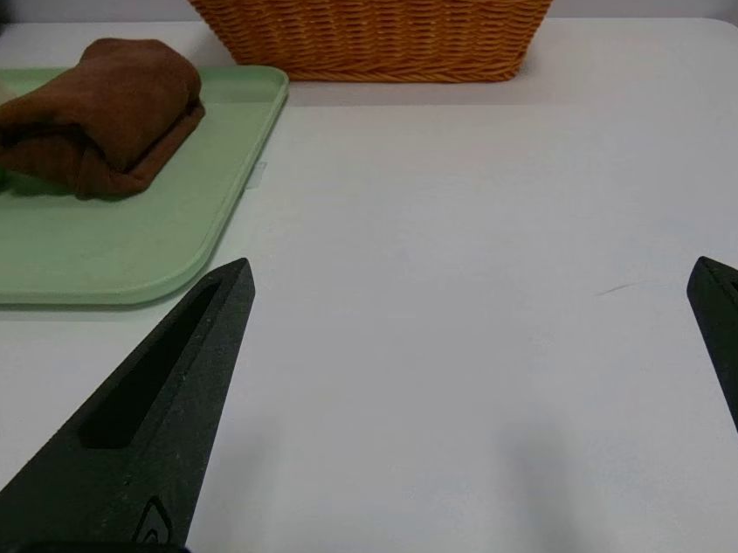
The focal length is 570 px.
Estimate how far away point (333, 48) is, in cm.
42.9
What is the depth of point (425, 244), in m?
0.292
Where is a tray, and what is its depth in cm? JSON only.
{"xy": [119, 262], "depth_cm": 28.2}
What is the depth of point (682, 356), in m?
0.235
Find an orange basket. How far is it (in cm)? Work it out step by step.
Location: (373, 31)
Opposite edges: (214, 32), (535, 32)
Apparent size = 535 - 214 = 321 px
Real size ~ 23.8 cm
Distance from the camera = focal length * real size / apparent size = 570 * 23.8 / 321 = 42.3 cm
